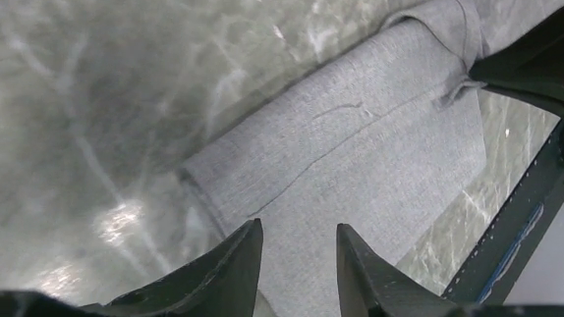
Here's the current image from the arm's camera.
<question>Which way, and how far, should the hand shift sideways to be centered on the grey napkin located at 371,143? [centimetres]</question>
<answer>right 4.8</answer>
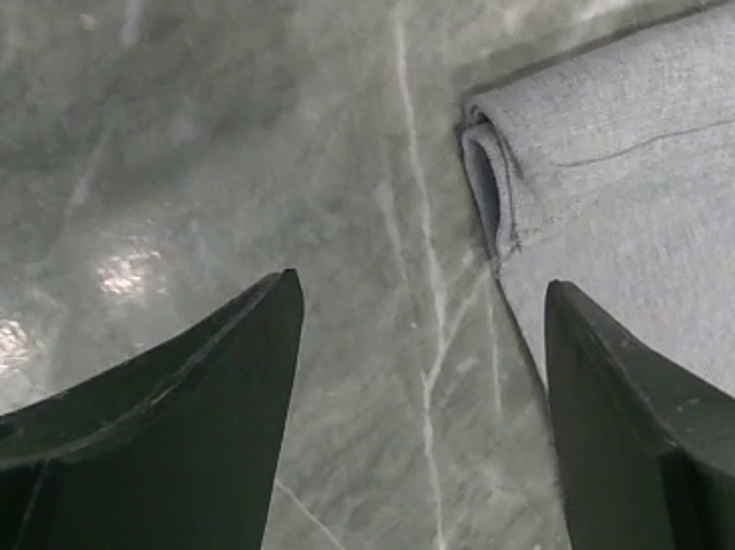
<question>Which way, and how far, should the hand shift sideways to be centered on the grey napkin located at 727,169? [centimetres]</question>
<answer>right 11.5</answer>
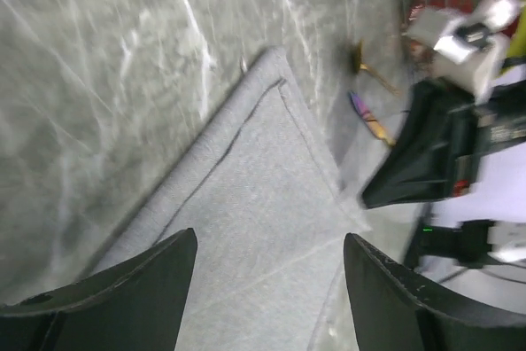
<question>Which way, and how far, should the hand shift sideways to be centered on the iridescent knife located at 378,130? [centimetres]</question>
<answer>right 13.5</answer>
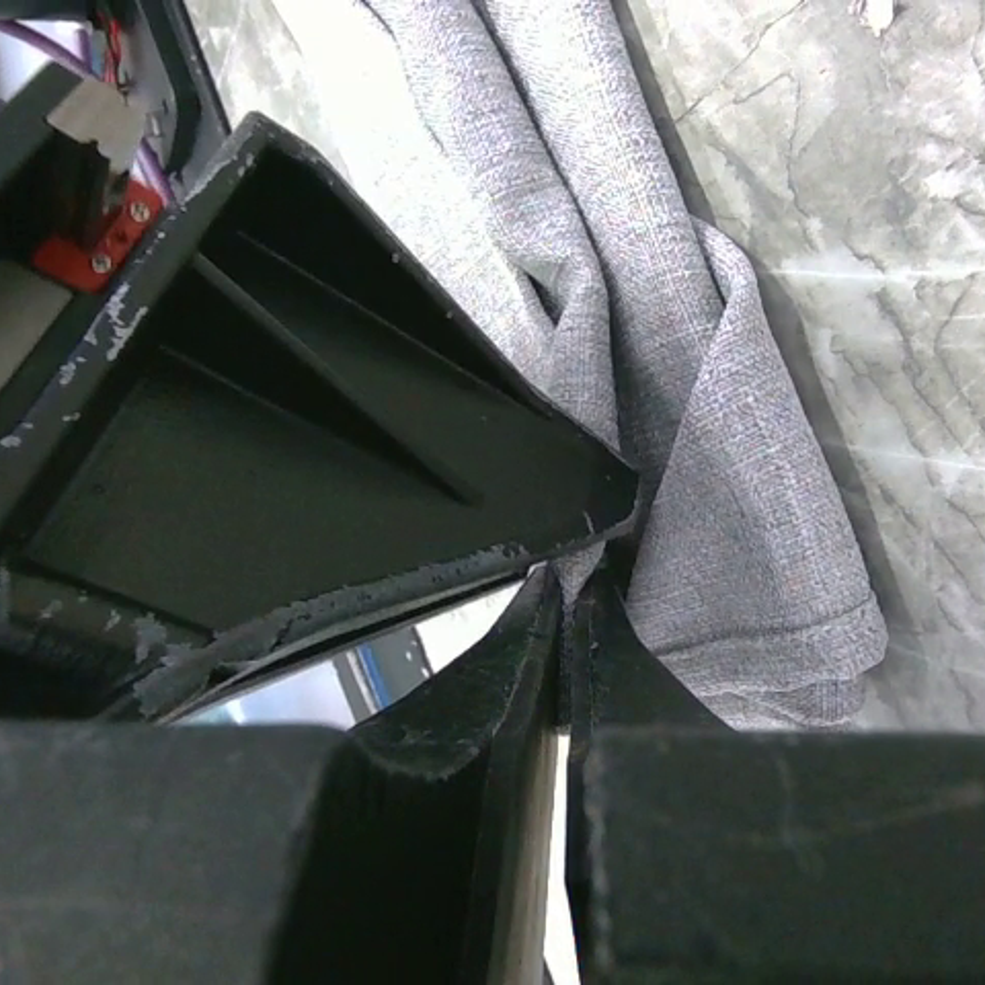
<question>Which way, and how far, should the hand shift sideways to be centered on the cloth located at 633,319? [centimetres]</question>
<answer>right 1.1</answer>
